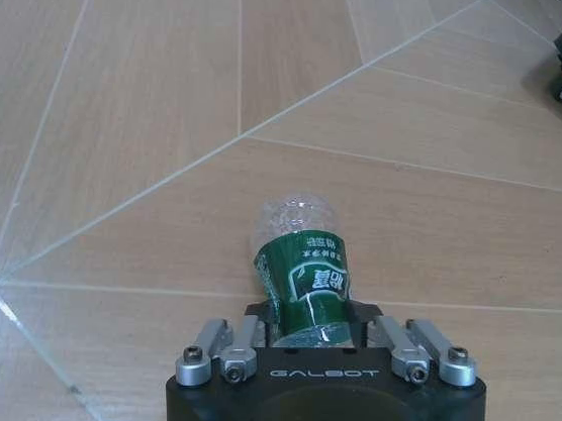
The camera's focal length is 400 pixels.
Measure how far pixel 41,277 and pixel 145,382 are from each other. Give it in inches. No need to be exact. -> 3 in.
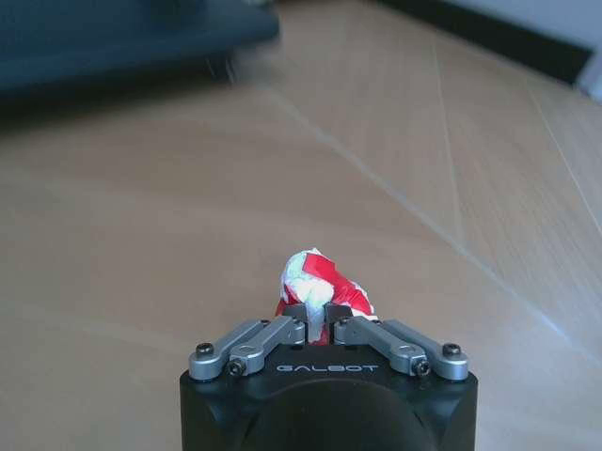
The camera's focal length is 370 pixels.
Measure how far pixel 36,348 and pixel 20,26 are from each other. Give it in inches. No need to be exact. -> 15 in.
